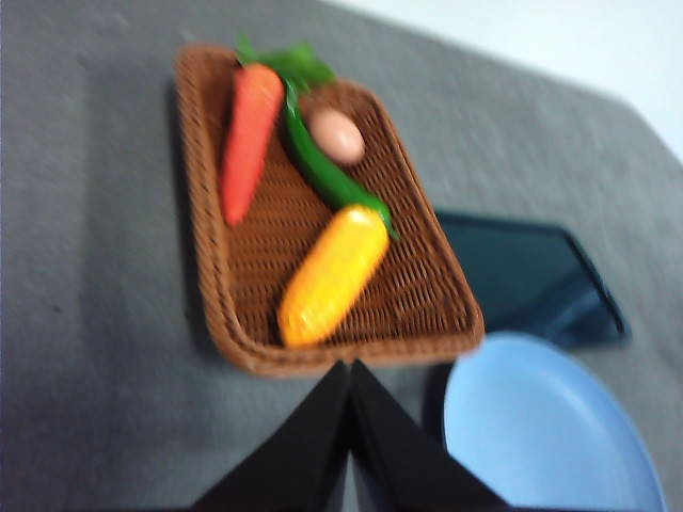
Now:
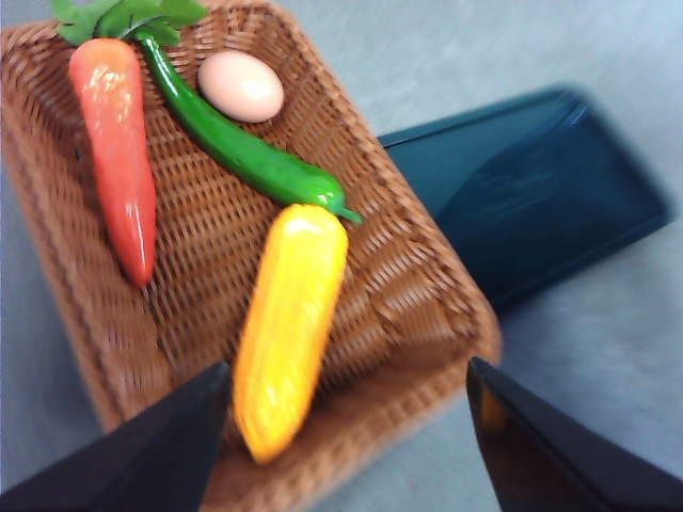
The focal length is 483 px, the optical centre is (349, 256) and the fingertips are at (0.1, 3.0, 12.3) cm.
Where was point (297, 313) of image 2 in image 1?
[346, 265]
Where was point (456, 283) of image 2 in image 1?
[460, 292]
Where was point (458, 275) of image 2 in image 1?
[463, 288]
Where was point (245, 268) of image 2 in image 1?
[302, 244]
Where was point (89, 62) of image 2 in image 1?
[253, 74]
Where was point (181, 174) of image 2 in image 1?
[275, 173]
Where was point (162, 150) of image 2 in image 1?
[268, 155]
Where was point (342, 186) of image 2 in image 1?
[390, 211]
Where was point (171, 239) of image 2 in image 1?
[255, 208]
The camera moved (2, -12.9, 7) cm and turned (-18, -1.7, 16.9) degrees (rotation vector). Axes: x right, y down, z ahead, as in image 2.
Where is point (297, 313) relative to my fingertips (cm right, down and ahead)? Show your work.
Match in image 1: (346, 265)
Lens distortion: small
With the camera's turn undone = (346, 265) rotated by (18, 1.7, -16.9) degrees = (340, 110)
Parallax in y = 110 - 313 = -203 px
Pixels from centre = 110 - 256 = -146 px
Depth = (focal length * move down - pixels from centre * move ahead) / parallax = (483 * (-12.9) - (-146) * 7) / (-203) = (-6230.7 - (-1022)) / (-203) = -5208.7 / (-203) = 25.7 cm
Right of the camera = (x - centre x) * depth / focal length = (297 - 349) * 25.7 / 483 = -2.8 cm
Down from the camera = (y - centre y) * depth / focal length = (313 - 256) * 25.7 / 483 = 3.0 cm
Offset = (right, down, depth) - fingertips = (-2.8, 3.0, 25.7) - (0.1, 3.0, 12.3) = (-2.9, 0.0, 13.4) cm
Would closing now pinch that exact spot? no
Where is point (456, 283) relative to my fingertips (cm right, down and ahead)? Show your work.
Match in image 1: (460, 292)
Lens distortion: small
With the camera's turn undone = (460, 292) rotated by (18, 1.7, -16.9) degrees = (462, 102)
Parallax in y = 102 - 283 = -181 px
Pixels from centre = 102 - 256 = -154 px
Depth = (focal length * move down - pixels from centre * move ahead) / parallax = (483 * (-12.9) - (-154) * 7) / (-181) = (-6230.7 - (-1078)) / (-181) = -5152.7 / (-181) = 28.5 cm
Right of the camera = (x - centre x) * depth / focal length = (456 - 349) * 28.5 / 483 = 6.3 cm
Down from the camera = (y - centre y) * depth / focal length = (283 - 256) * 28.5 / 483 = 1.6 cm
Offset = (right, down, depth) - fingertips = (6.3, 1.6, 28.5) - (0.1, 3.0, 12.3) = (6.2, -1.4, 16.2) cm
Would closing now pinch that exact spot? no
